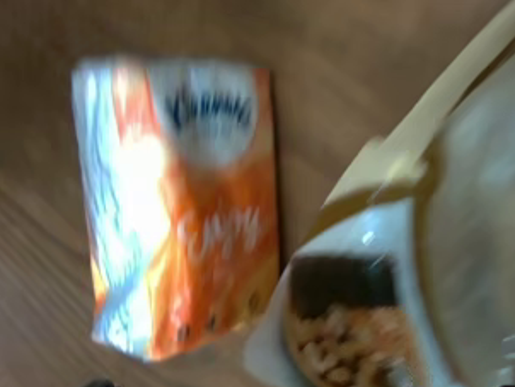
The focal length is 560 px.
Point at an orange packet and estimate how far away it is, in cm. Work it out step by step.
Location: (174, 118)
Endpoints: (168, 60), (193, 349)
Apparent size = √((193 - 168)² + (349 - 60)²) = 290 px
True size ≈ 7.3 cm
Distance from the camera = focal length · true size / apparent size = 560 · 7.3 / 290 = 14.1 cm
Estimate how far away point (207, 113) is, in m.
0.141
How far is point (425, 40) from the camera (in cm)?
13.5
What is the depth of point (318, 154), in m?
0.159
